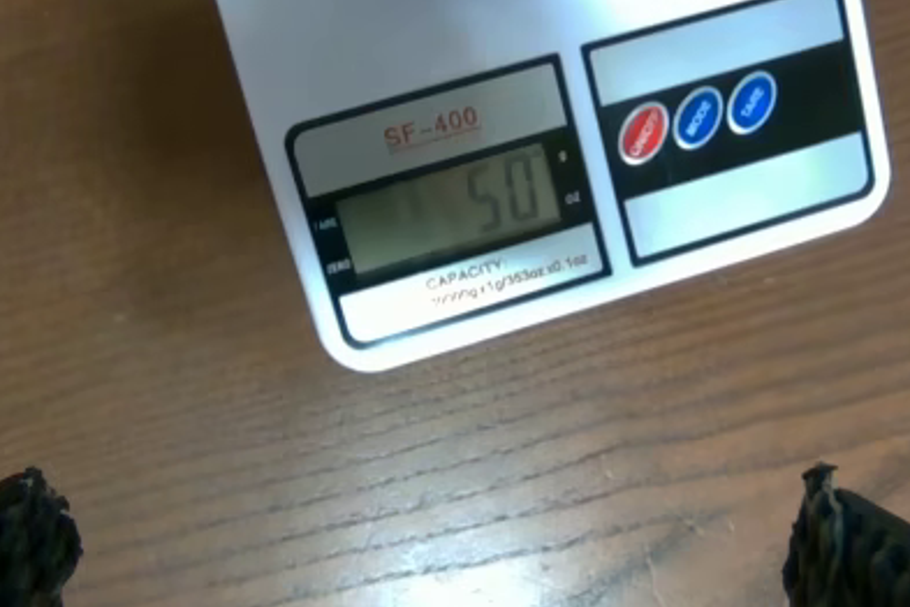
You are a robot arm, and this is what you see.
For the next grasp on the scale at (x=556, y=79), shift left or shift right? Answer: right
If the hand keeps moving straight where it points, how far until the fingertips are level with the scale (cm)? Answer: approximately 10.8cm
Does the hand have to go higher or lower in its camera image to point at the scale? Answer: up
